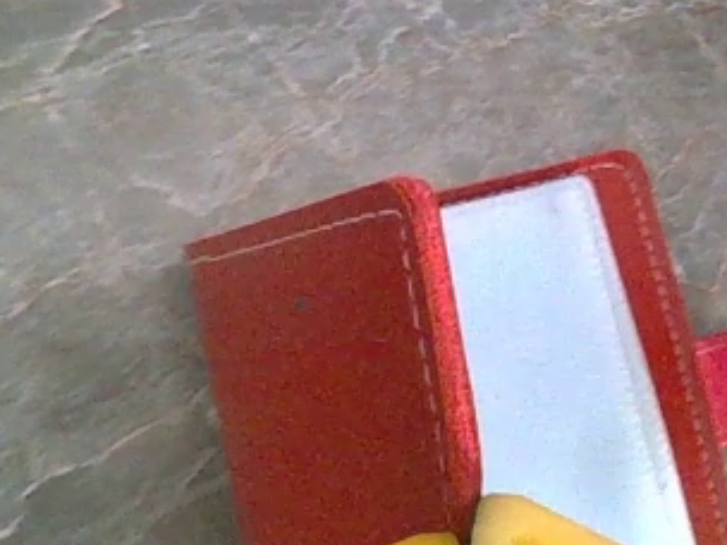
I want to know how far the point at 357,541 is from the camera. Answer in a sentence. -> The camera is 0.118 m from the point at 357,541.
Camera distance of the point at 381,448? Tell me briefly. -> Roughly 0.110 m from the viewpoint.
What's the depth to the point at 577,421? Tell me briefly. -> Close to 0.164 m.
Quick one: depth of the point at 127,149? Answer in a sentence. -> Its depth is about 0.158 m.
